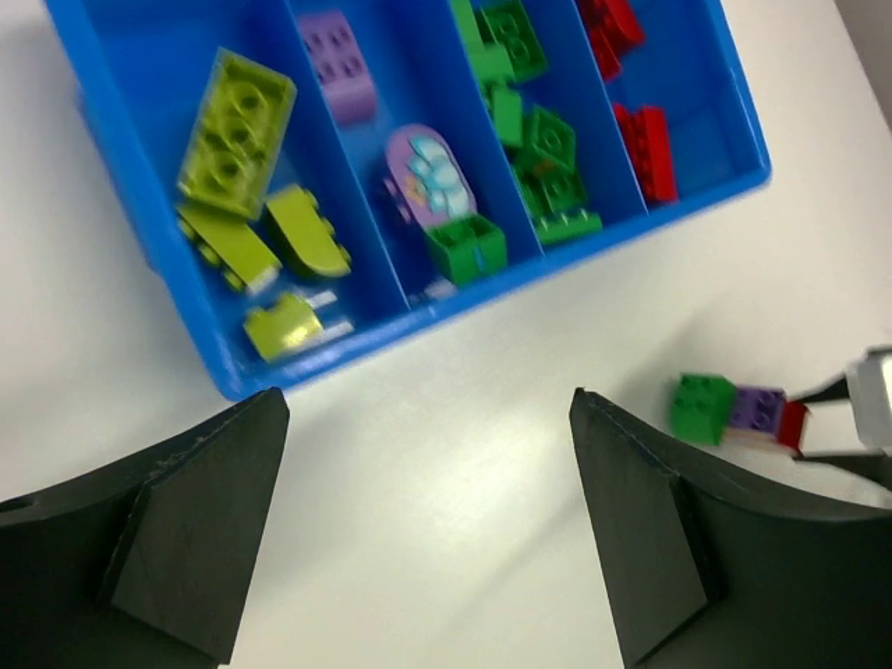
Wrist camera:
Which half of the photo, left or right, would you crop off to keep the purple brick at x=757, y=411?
Left.
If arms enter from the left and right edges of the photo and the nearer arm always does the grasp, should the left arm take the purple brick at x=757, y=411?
No.
